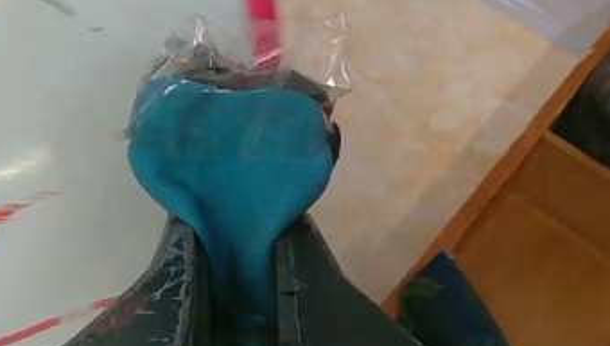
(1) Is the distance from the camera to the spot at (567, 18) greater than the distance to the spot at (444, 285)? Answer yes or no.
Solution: yes
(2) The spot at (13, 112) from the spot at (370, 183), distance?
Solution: 21.3 cm
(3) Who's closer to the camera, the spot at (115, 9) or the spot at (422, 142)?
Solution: the spot at (115, 9)
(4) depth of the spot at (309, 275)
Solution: 11.0 cm
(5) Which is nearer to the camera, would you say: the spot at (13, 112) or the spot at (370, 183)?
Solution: the spot at (13, 112)
